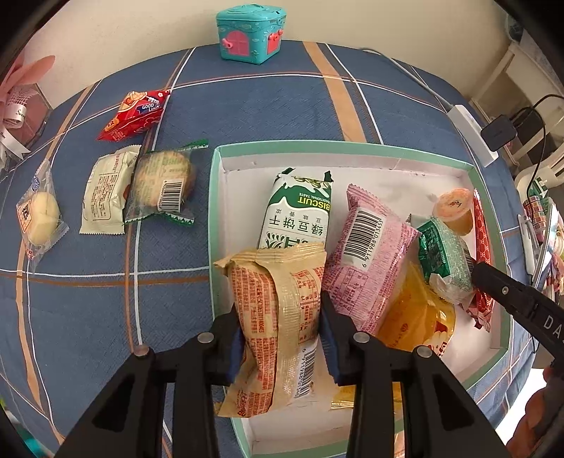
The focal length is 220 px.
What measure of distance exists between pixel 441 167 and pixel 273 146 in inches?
7.46

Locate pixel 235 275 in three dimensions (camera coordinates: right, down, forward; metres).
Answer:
(-0.019, 0.014, 0.088)

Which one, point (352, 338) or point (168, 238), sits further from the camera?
point (168, 238)

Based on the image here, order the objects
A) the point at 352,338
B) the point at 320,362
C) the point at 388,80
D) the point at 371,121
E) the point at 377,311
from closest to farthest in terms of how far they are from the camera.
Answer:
the point at 352,338 < the point at 377,311 < the point at 320,362 < the point at 371,121 < the point at 388,80

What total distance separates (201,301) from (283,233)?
76 millimetres

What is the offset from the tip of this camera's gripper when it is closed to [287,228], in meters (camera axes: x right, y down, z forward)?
(0.004, -0.043, 0.001)

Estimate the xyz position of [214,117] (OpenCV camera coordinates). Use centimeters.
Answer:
(-6.7, -12.5, 18.3)

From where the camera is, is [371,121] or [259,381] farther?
[371,121]

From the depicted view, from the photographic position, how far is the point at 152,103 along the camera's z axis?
0.464ft

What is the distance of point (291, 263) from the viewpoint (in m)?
0.098

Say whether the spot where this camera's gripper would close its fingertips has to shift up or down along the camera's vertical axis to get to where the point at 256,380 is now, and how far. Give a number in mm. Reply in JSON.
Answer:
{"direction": "down", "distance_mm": 25}

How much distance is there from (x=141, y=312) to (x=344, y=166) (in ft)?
0.685

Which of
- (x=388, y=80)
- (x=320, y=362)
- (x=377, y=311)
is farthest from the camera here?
(x=388, y=80)

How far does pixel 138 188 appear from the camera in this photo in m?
0.140

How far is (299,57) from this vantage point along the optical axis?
0.766ft

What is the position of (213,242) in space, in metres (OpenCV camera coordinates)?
(-0.041, 0.000, 0.128)

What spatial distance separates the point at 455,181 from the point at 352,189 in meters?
0.175

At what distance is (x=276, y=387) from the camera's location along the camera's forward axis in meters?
0.083

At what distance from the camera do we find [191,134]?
17.7cm

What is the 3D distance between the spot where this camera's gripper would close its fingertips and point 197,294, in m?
0.061

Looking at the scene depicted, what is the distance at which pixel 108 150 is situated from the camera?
0.167 metres

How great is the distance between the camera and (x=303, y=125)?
0.189m

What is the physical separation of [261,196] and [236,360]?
0.123 m

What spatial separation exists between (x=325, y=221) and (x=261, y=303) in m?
0.074

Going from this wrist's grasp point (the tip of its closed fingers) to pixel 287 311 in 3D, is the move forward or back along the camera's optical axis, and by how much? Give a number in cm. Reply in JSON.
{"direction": "back", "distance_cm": 4.5}

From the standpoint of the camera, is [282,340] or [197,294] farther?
[197,294]

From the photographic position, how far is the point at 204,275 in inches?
5.80
